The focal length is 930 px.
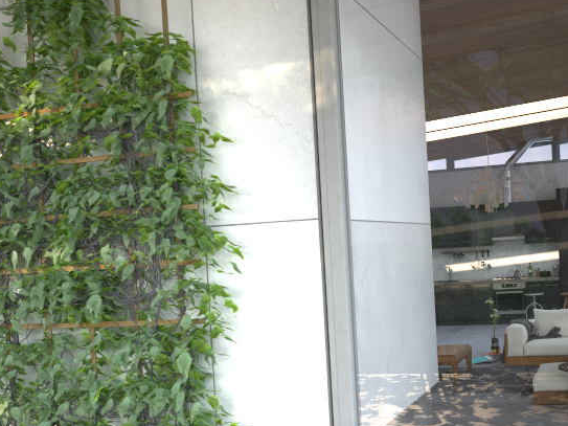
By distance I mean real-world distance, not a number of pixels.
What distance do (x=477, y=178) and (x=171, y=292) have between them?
3.89 feet

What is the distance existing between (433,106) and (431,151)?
160 millimetres

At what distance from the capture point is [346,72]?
3.48 meters

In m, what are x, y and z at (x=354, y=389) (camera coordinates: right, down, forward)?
(0.26, 0.66, 3.41)

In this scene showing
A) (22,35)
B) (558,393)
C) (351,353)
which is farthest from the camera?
(22,35)

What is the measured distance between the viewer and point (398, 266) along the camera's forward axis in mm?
3395

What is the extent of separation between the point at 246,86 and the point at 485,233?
1066 millimetres

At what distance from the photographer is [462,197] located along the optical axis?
3322mm

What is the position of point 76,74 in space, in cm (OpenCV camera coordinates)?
(-81, -54, 369)

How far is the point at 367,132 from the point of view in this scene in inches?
136

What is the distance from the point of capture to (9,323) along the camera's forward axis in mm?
3764

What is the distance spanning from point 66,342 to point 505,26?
6.72 feet

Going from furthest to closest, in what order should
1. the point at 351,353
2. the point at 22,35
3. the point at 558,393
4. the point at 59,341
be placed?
1. the point at 22,35
2. the point at 59,341
3. the point at 351,353
4. the point at 558,393

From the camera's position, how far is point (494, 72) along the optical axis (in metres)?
3.30

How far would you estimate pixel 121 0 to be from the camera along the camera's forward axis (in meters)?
3.78

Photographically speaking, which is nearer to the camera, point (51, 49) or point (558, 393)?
point (558, 393)

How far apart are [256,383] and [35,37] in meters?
1.66

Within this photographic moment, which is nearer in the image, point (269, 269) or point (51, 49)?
point (269, 269)

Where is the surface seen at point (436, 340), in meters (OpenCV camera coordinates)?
(0.55, 0.46, 3.34)

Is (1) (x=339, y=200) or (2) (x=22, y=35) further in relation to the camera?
(2) (x=22, y=35)

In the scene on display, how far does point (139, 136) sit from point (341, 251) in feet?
3.15

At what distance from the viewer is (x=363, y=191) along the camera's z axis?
3444mm

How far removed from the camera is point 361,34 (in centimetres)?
346
